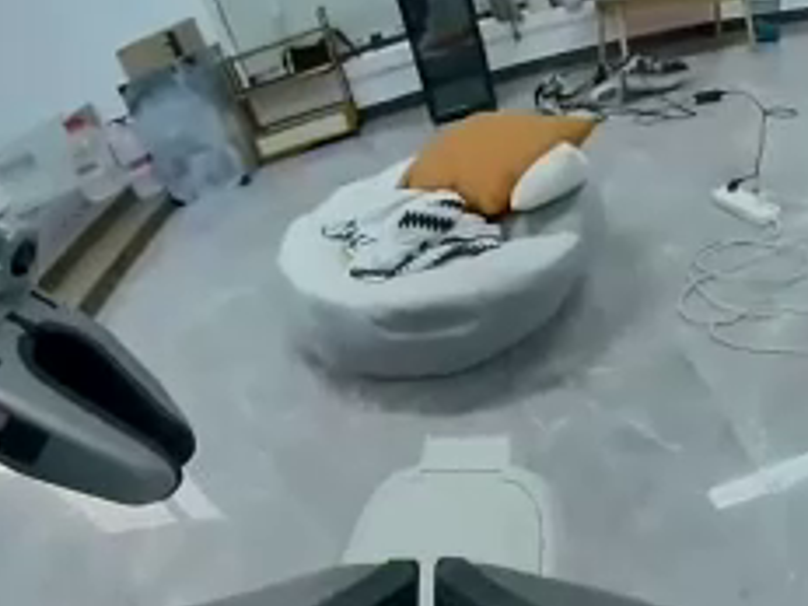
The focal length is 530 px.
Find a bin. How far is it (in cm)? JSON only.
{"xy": [442, 502], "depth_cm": 53.6}
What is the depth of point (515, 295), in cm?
112.7
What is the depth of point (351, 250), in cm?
142.3
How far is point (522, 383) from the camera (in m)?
1.200
